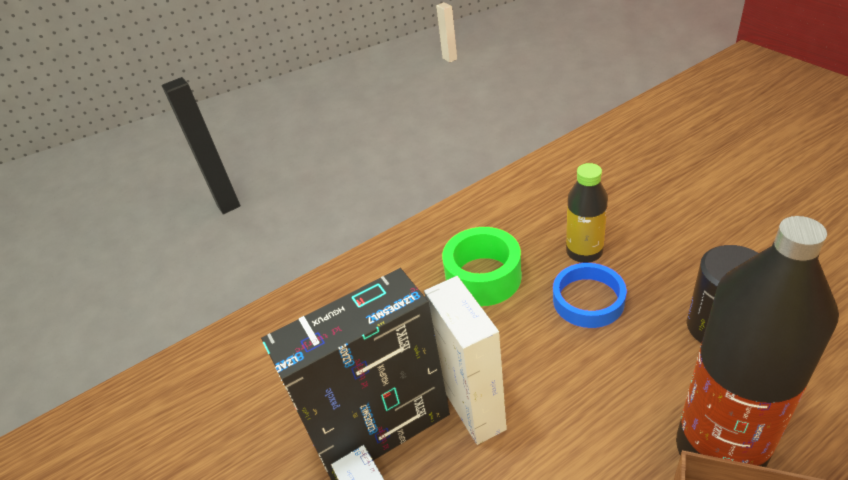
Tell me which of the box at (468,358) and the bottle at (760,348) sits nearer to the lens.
the bottle

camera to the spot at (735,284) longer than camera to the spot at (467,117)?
no

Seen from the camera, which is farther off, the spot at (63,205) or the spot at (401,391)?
the spot at (63,205)

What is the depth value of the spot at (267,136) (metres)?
around 2.572 m

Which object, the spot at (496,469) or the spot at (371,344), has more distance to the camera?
the spot at (496,469)

